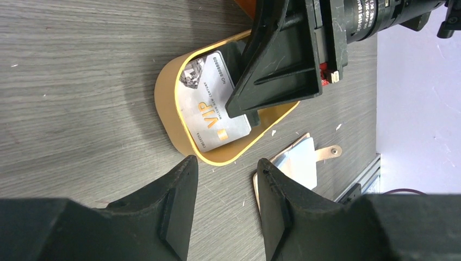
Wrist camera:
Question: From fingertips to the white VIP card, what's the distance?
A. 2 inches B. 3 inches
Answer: B. 3 inches

